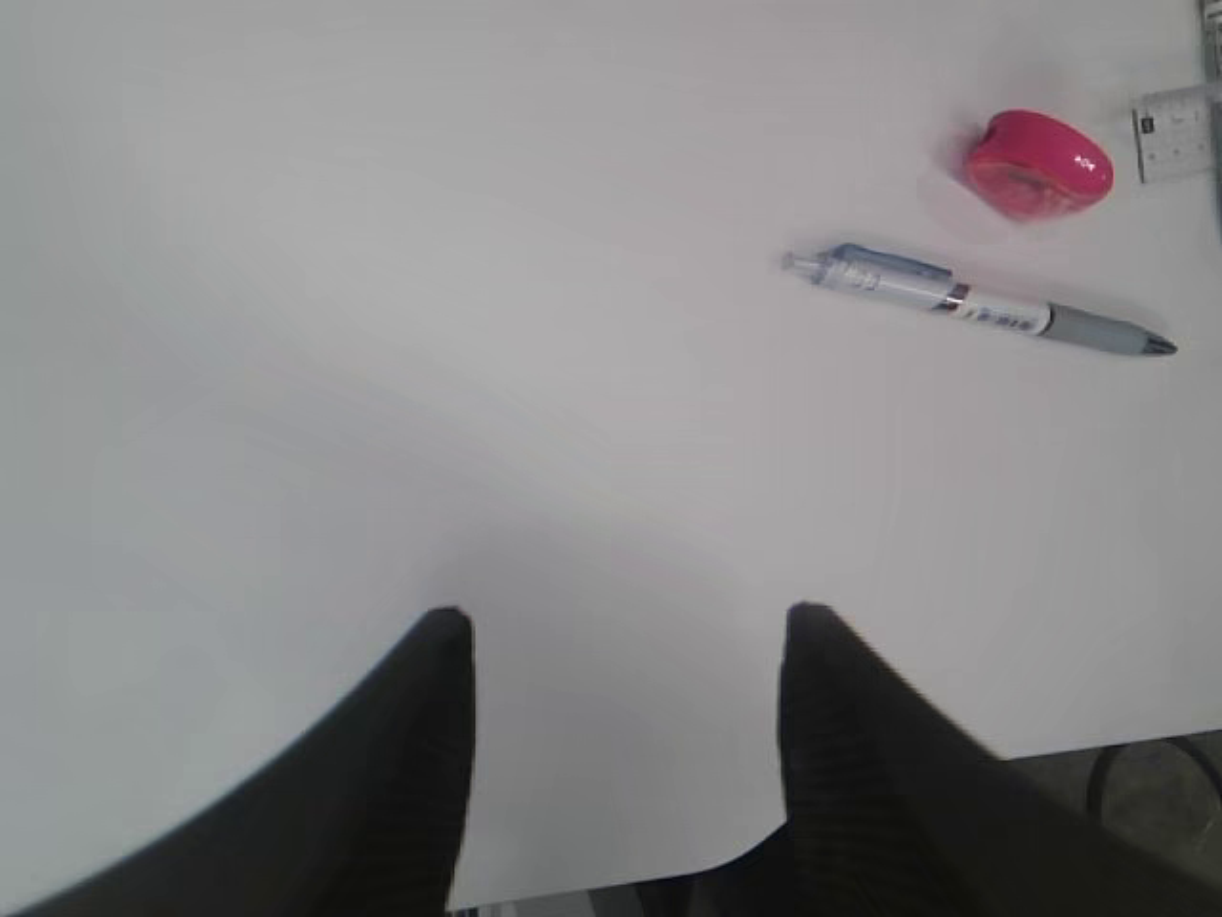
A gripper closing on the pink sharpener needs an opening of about 39 mm.
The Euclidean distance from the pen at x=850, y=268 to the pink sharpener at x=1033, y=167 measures 61 mm.
